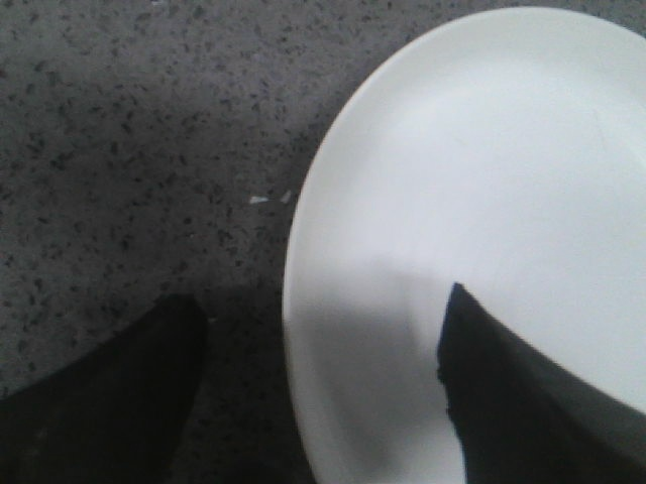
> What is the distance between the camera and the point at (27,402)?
7.0 cm.
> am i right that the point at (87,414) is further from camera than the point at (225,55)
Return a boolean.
False
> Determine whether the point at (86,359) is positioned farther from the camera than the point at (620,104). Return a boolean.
False
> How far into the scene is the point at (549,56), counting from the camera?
16.9 cm.
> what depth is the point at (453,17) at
17.6 cm.
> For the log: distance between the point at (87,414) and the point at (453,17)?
16.5 cm.
